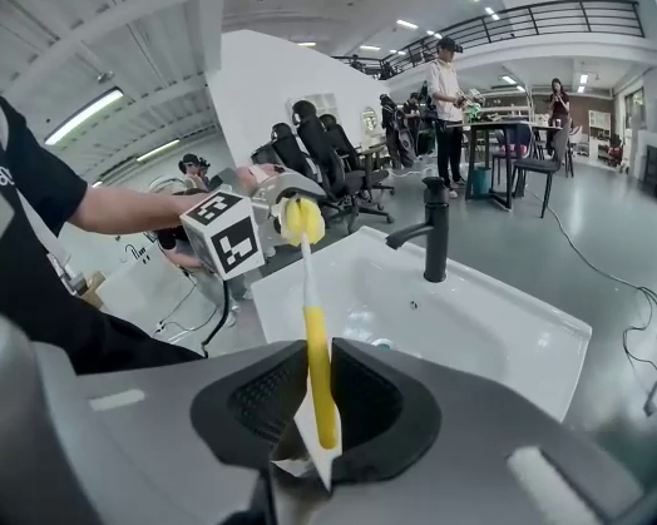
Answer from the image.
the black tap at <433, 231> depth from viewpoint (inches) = 11.4
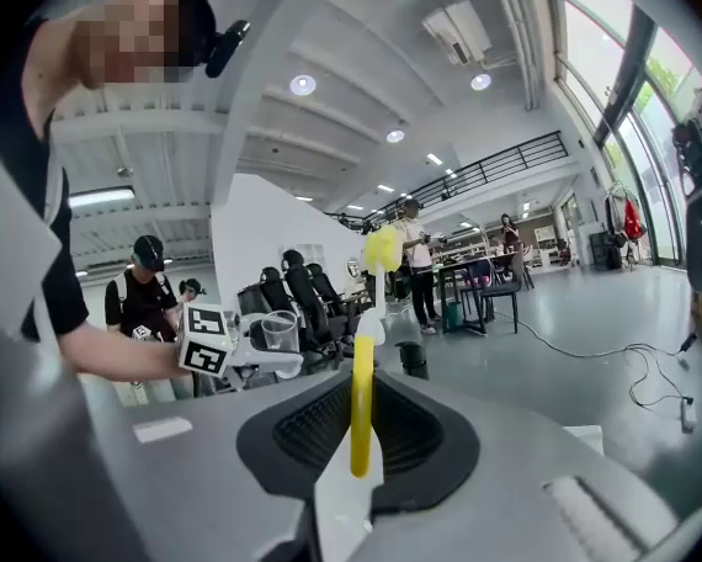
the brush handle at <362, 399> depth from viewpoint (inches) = 3.9
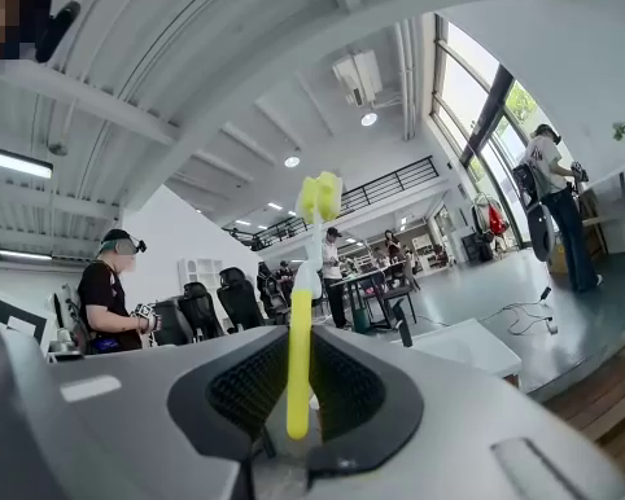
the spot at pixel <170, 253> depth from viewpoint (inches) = 120.9
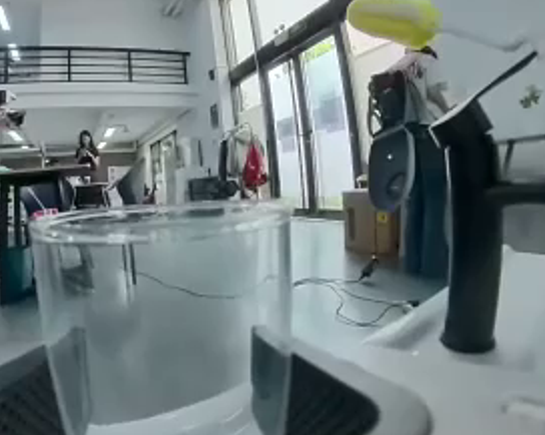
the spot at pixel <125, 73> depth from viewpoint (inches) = 197.5
